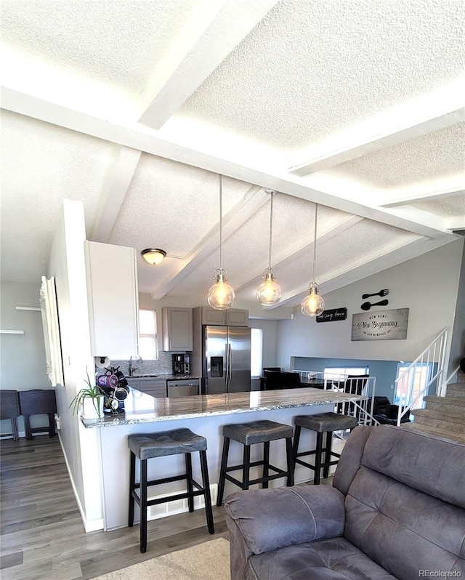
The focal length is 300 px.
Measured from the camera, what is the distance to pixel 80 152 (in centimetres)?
237

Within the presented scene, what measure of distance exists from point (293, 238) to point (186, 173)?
6.85 ft

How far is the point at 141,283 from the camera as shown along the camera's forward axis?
5246 millimetres

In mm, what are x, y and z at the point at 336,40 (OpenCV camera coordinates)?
(518, -1248, 1518)

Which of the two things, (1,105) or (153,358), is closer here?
(1,105)

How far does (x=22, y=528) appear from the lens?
2.30 metres

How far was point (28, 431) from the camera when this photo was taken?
433 cm

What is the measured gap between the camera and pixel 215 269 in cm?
493

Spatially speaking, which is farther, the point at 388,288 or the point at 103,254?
the point at 388,288

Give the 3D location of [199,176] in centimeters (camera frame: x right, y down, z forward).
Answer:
(-31, -108, 289)

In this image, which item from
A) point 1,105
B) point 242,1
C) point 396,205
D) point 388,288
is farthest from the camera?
point 388,288

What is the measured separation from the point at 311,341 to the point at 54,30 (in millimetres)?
6399

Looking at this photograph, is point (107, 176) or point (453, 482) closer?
point (453, 482)

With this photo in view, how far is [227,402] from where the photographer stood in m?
2.77

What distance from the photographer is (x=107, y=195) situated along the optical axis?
278 centimetres

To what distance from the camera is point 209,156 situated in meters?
2.37

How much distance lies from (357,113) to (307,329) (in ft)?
17.7

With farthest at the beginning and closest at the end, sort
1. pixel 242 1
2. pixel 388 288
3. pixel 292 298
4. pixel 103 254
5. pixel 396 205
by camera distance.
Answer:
1. pixel 292 298
2. pixel 388 288
3. pixel 396 205
4. pixel 103 254
5. pixel 242 1

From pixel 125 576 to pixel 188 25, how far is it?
3.02 meters

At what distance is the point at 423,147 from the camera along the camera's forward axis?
8.06 feet

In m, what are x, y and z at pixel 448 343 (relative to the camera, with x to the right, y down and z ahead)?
(3.27, 0.81, 4.60)

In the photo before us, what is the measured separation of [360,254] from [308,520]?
4.30m

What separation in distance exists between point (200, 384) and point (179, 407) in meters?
3.17
